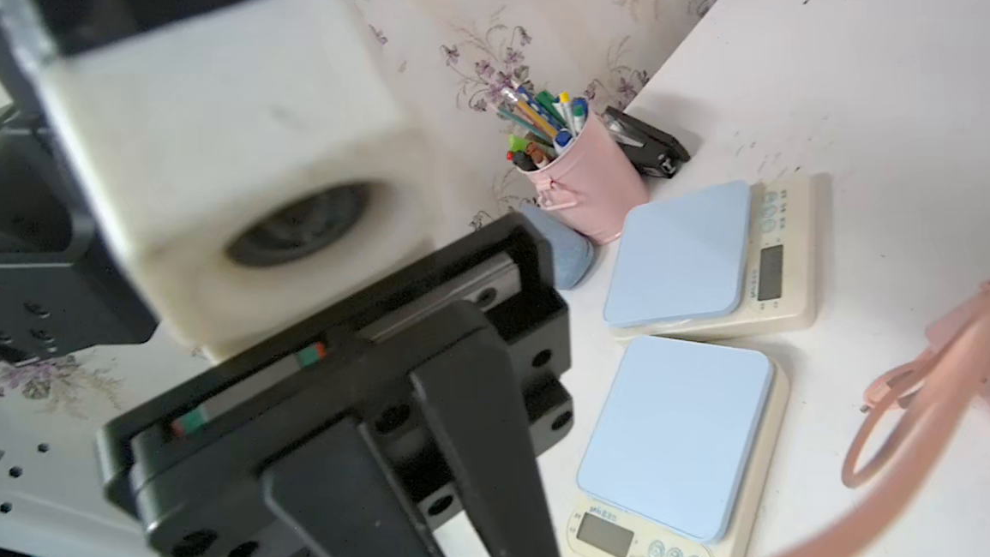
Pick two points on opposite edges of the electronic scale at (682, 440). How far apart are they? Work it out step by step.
Real size ≈ 12.7 cm
Opposite edges: (588, 445), (761, 493)
Apparent size = sqrt((761 - 588)^2 + (493 - 445)^2) = 180 px
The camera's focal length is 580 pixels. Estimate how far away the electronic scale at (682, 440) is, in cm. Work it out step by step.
Depth = focal length * real size / apparent size = 580 * 12.7 / 180 = 40.9 cm
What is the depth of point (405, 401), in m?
0.11
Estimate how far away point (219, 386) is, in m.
0.11
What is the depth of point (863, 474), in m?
0.33
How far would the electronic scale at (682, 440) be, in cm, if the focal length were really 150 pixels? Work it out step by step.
Depth = focal length * real size / apparent size = 150 * 12.7 / 180 = 10.6 cm
